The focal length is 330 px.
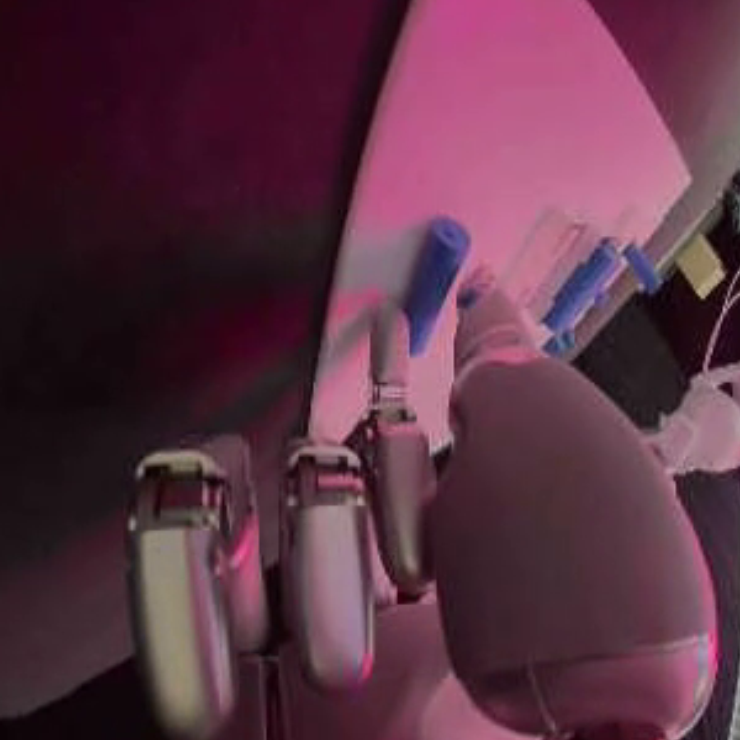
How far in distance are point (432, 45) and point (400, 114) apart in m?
0.016

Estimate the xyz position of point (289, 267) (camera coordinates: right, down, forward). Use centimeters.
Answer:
(-2.4, -2.4, 9.7)

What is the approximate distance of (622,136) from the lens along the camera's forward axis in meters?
0.120

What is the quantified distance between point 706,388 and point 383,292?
42.7 centimetres

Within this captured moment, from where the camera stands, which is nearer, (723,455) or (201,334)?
(201,334)

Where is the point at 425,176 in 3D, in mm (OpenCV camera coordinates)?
(15, -47, 93)

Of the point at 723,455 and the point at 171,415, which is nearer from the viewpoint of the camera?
the point at 171,415

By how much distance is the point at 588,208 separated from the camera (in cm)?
15.7

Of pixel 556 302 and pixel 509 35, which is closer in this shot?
pixel 509 35

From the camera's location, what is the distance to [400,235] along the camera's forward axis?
107 millimetres

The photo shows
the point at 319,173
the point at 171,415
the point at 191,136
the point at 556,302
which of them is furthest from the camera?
the point at 556,302

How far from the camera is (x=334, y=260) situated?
105 mm

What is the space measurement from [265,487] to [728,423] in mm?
465

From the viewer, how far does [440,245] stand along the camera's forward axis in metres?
0.102

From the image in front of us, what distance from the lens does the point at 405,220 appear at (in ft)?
0.337

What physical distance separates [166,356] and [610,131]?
0.190 metres

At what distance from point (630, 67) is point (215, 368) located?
183 millimetres

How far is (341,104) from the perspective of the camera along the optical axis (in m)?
0.070

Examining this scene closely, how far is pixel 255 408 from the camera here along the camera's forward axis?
0.133 metres

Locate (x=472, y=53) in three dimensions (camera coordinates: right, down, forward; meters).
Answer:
(0.022, -0.066, 0.069)

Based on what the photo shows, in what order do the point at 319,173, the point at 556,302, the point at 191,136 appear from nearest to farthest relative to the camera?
the point at 191,136 < the point at 319,173 < the point at 556,302

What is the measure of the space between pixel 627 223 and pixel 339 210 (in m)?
0.251

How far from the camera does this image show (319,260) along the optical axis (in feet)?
0.333
